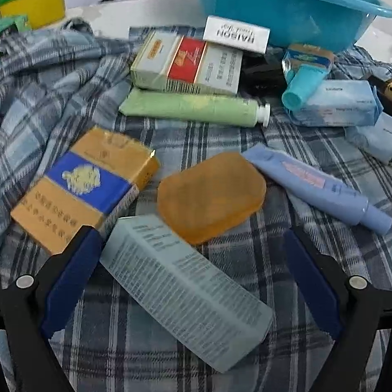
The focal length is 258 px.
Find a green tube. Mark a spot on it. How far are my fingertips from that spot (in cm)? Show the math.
Where the fingertips would meet: at (190, 224), depth ≈ 13.1 cm
Green tube: at (192, 107), depth ≈ 19.5 cm
Ahead = object depth − fingertip depth = 19.5 − 13.1 = 6.4 cm
Right of the fingertips ≈ 0.1 cm
Down from the fingertips ≈ -7.4 cm
Distance = √(ahead² + right² + down²) = √(6.4² + 0.1² + (-7.4)²) = 9.8 cm
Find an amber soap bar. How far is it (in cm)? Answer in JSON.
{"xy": [212, 196], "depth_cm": 14.0}
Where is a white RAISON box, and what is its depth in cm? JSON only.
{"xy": [236, 33], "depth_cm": 20.0}
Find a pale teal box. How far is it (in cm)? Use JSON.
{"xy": [187, 294], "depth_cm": 9.4}
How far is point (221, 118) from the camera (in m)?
0.192
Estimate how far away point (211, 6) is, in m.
0.301
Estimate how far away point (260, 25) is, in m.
0.271
